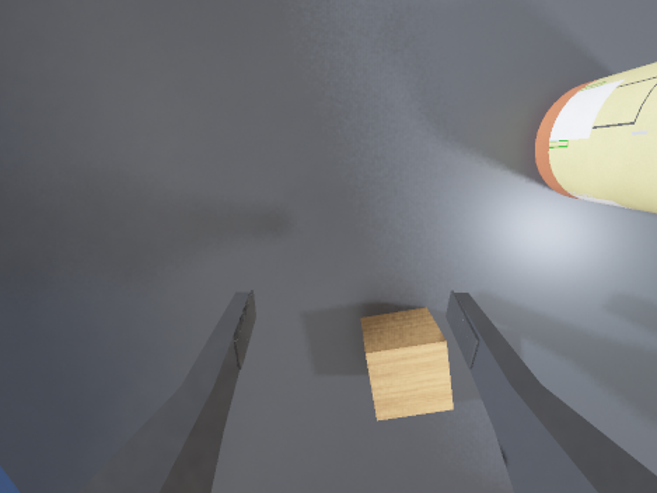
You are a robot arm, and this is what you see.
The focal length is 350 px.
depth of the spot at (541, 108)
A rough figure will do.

about 0.21 m

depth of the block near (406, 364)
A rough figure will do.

about 0.20 m

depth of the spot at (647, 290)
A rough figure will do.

about 0.23 m

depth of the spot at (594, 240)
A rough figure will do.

about 0.23 m

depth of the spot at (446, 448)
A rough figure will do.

about 0.27 m

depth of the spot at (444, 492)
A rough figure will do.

about 0.28 m

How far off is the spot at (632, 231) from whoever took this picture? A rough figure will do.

about 0.23 m

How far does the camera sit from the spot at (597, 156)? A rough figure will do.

about 0.16 m

